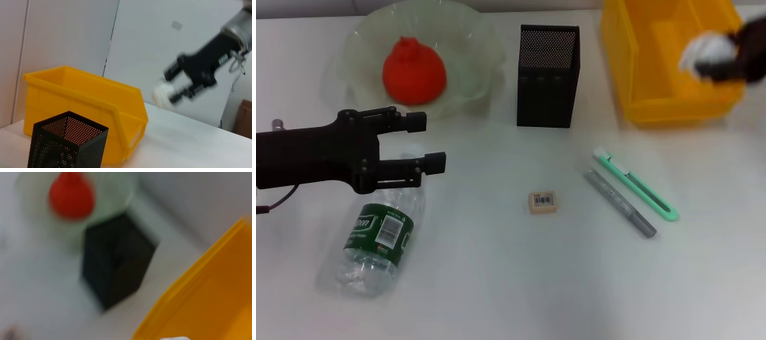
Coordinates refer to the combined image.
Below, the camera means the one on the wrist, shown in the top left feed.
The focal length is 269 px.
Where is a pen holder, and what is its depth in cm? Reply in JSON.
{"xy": [65, 151], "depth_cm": 31.8}
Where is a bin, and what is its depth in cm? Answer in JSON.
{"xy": [83, 102], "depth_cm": 45.4}
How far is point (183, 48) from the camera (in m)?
0.83
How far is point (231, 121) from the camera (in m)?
2.79
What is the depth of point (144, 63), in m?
0.88
